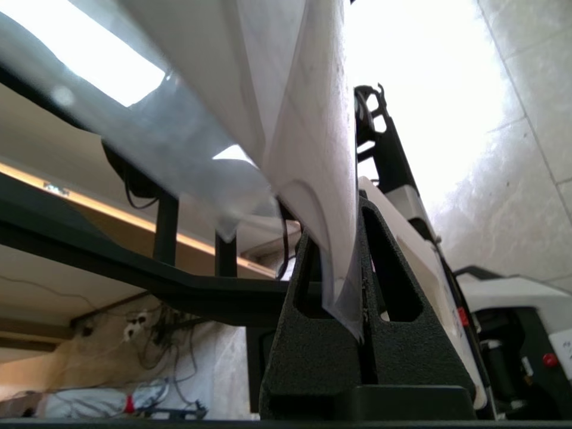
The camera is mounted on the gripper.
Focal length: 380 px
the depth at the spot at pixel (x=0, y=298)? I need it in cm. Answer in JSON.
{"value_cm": 216.4}
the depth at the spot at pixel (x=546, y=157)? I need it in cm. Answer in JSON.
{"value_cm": 122.0}
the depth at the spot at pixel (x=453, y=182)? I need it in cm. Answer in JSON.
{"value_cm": 141.0}
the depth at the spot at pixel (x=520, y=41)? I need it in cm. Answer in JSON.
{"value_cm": 142.8}
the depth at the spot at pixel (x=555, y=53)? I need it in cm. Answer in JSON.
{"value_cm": 132.0}
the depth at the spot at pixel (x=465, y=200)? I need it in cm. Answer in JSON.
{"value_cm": 135.3}
